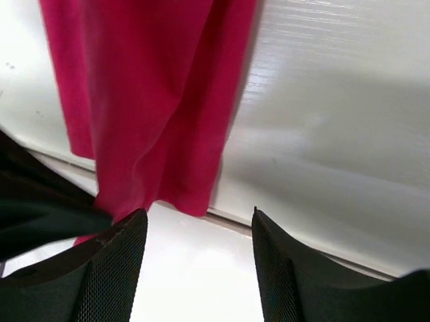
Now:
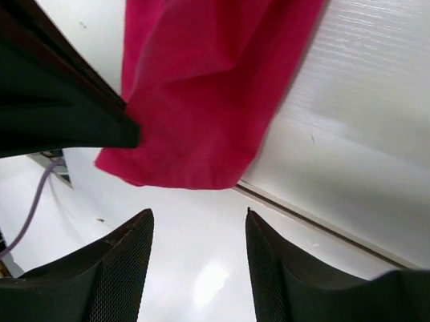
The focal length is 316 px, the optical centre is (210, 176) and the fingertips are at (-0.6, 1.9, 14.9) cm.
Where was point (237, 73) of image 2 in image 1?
[185, 104]
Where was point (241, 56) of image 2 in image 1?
[184, 89]
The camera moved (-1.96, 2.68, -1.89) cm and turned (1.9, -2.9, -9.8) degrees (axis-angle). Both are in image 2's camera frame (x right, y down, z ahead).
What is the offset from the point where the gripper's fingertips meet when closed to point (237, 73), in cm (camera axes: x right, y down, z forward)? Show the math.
In image 1: (185, 104)
Lens distortion: small
With the camera's turn undone = (185, 104) rotated by (-1.9, 2.9, 9.8) degrees = (213, 113)
Parallax in y = 113 - 73 = 40 px
Pixels from centre = 113 - 176 = -63 px
Depth = (focal length * move down - pixels from centre * move ahead) / parallax = (316 * 2.68 - (-63) * (-1.89)) / 40 = (846.88 - 119.07) / 40 = 727.81 / 40 = 18.2 cm
Right of the camera = (x - centre x) * depth / focal length = (237 - 210) * 18.2 / 316 = 1.6 cm
Down from the camera = (y - centre y) * depth / focal length = (73 - 176) * 18.2 / 316 = -5.9 cm
Offset = (right, down, depth) - fingertips = (1.6, -5.9, 18.2) - (-0.6, 1.9, 14.9) = (2.2, -7.8, 3.3) cm
Would the fingertips close on that exact spot? no
